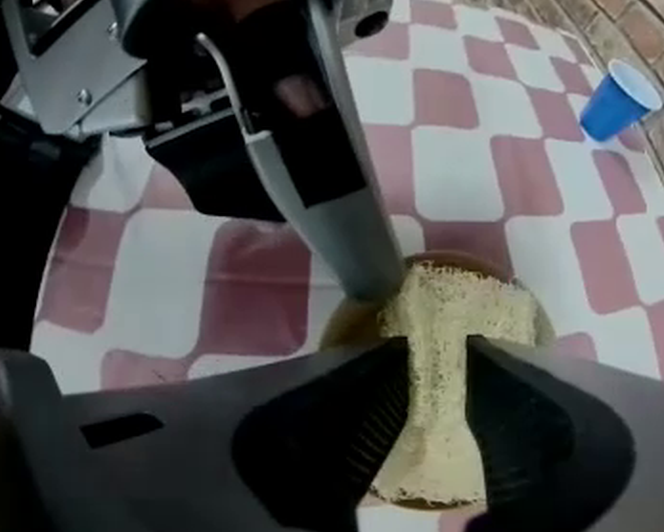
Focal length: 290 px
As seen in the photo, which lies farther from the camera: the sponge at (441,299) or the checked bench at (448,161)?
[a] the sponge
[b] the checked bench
[b]
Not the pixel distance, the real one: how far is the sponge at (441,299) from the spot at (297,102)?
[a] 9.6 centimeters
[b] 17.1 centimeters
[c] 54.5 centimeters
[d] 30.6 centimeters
[a]
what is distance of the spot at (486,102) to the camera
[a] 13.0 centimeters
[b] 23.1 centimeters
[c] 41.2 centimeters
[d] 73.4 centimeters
[b]
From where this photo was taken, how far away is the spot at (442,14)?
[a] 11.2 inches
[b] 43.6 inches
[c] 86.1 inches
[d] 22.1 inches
[a]
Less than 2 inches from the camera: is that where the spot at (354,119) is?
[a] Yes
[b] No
[b]
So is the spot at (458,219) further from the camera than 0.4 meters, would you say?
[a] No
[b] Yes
[a]
